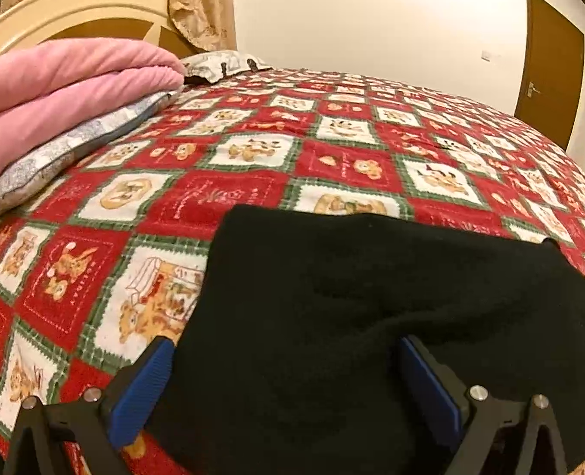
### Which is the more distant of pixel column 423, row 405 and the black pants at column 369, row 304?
The black pants at column 369, row 304.

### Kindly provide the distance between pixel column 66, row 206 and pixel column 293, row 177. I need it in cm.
23.5 centimetres.

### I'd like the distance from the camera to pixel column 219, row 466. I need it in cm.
6.5 centimetres.

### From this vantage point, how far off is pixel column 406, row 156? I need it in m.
0.276 metres.

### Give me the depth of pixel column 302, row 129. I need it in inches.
12.5 inches.

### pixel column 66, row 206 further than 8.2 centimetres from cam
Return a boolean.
True

